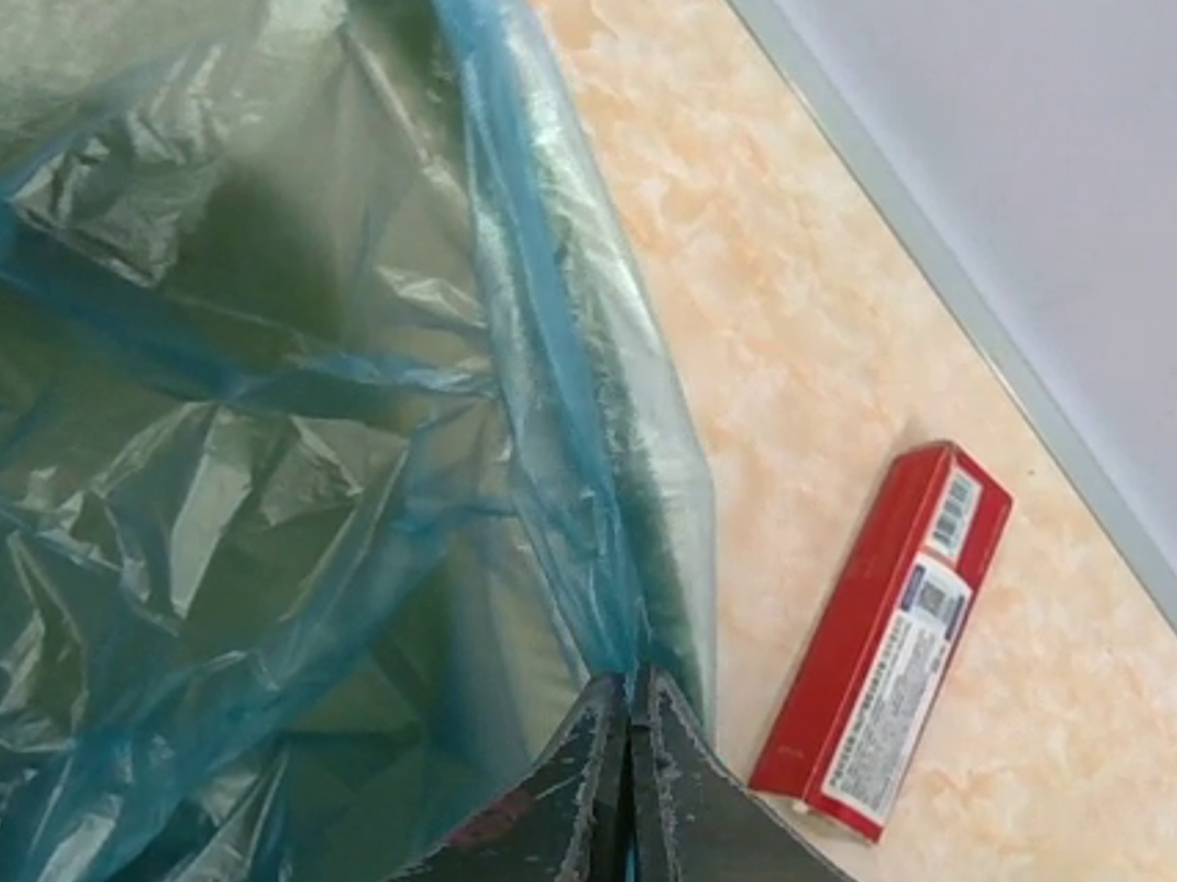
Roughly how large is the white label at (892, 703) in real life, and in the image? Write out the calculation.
Real size ≈ 11.8 cm
Edges: (853, 807), (945, 568)
Size in the image = √((945 − 853)² + (807 − 568)²) = 256 px
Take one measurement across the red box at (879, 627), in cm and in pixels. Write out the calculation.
Real size ≈ 6.0 cm
Edges: (828, 605), (949, 658)
Size in the image = √((949 − 828)² + (658 − 605)²) = 132 px
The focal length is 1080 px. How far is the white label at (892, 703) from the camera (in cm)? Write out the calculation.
Distance from the camera = focal length × real size ÷ size in the image = 1080 × 11.8 ÷ 256 = 49.8 cm
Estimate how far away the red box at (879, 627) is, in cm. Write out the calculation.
Distance from the camera = focal length × real size ÷ size in the image = 1080 × 6.0 ÷ 132 = 49.1 cm
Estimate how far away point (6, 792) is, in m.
0.20
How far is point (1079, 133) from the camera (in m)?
0.50
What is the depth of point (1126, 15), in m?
0.45
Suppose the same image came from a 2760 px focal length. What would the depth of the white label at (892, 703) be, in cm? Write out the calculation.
Distance from the camera = focal length × real size ÷ size in the image = 2760 × 11.8 ÷ 256 = 127.2 cm
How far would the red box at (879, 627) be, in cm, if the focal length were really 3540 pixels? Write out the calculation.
Distance from the camera = focal length × real size ÷ size in the image = 3540 × 6.0 ÷ 132 = 160.9 cm
